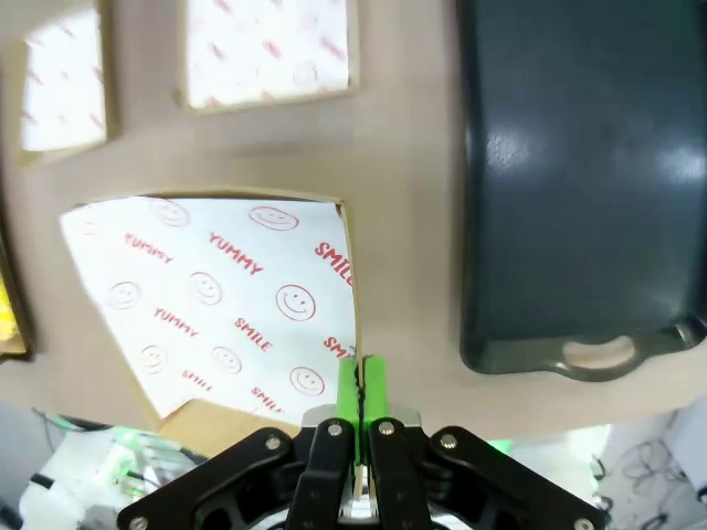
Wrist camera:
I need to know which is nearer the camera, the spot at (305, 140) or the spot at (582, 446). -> The nearer one is the spot at (305, 140).
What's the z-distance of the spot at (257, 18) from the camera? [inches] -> I'd say 9.9 in.
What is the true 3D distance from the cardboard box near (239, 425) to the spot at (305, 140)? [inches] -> 8.1 in or so.
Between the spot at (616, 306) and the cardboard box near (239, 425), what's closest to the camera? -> Pretty sure it's the cardboard box near (239, 425).
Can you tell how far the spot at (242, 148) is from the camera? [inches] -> The camera is 11.6 in from the spot at (242, 148).
